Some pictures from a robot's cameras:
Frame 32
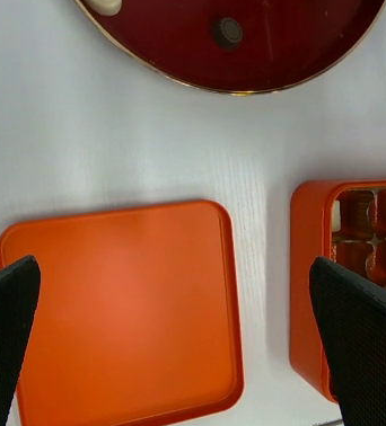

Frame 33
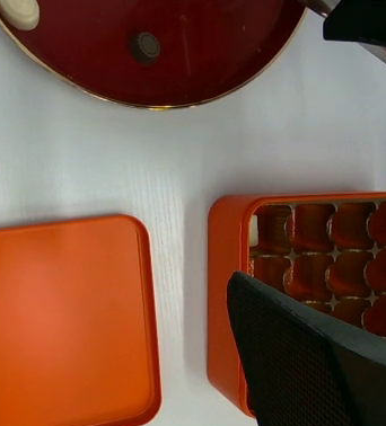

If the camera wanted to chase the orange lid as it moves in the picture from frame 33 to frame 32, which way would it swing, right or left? right
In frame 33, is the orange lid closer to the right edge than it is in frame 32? no
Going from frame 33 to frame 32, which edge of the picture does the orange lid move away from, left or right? left
